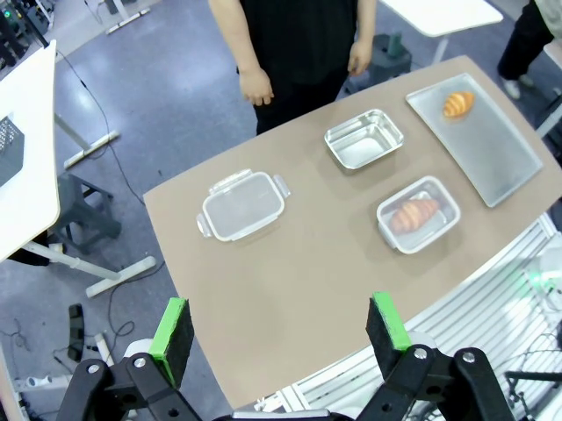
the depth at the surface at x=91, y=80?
90 in

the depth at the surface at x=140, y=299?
64 in

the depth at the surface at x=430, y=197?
29 in

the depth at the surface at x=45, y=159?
36 in

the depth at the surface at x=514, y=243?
32 in

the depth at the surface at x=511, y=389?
26 in

